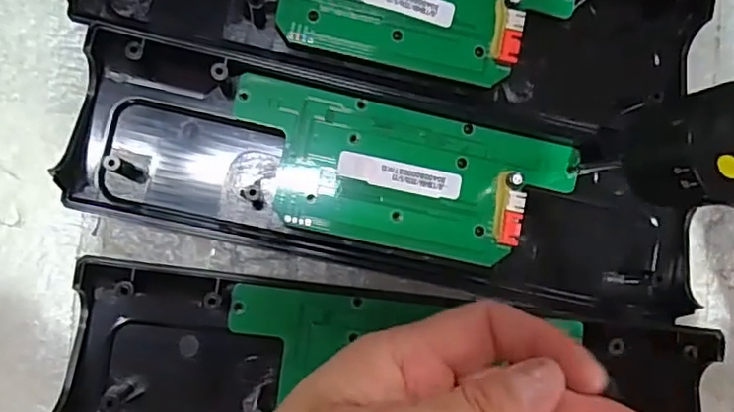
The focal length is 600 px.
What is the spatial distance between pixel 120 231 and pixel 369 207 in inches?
3.86

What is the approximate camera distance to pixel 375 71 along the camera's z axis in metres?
0.242

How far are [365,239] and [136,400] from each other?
0.348 feet

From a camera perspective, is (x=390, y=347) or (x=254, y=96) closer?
(x=390, y=347)

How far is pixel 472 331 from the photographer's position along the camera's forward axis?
18.4 centimetres

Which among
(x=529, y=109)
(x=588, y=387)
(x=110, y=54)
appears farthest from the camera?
(x=529, y=109)

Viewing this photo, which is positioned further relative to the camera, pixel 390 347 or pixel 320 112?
pixel 320 112

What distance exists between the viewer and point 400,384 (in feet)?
0.560

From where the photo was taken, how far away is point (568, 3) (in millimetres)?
248

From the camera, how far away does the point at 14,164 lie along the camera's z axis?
0.231 m

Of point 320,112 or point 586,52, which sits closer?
point 320,112

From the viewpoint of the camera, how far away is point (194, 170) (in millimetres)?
234

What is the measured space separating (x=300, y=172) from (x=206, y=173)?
0.120ft

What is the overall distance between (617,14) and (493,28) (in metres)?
0.059

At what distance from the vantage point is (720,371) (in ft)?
0.857

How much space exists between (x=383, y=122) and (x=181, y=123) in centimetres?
7.9

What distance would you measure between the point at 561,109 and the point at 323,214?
0.363 feet

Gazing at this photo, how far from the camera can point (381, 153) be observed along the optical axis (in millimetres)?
239

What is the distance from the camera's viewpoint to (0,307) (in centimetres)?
22.6

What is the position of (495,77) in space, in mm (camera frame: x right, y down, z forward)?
(52, -52, 244)

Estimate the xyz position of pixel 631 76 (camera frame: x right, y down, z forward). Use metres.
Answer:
(0.112, -0.055, 0.256)

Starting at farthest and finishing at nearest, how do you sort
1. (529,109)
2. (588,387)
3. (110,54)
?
(529,109) → (110,54) → (588,387)

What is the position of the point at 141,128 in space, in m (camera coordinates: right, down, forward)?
(-0.086, -0.030, 0.231)
